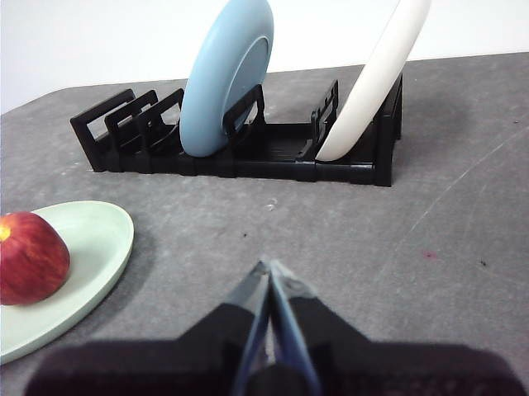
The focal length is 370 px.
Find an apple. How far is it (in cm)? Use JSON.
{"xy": [34, 252], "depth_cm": 29.2}
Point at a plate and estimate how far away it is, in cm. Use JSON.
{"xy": [96, 230], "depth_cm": 38.8}
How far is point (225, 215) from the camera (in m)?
0.38
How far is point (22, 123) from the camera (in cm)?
78.1
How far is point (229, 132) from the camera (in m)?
0.42
